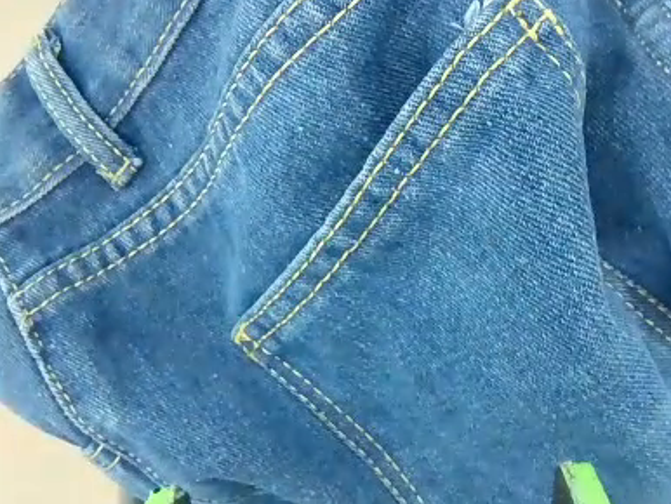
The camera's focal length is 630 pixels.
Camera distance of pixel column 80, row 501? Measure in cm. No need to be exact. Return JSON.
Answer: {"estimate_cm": 40}
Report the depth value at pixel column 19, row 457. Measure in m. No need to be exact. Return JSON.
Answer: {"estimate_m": 0.42}
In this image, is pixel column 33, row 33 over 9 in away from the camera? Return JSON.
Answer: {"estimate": true}
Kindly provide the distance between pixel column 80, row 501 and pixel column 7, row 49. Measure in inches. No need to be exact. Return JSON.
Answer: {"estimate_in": 13}
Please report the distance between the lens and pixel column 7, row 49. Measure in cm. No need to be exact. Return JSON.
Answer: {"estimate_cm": 38}
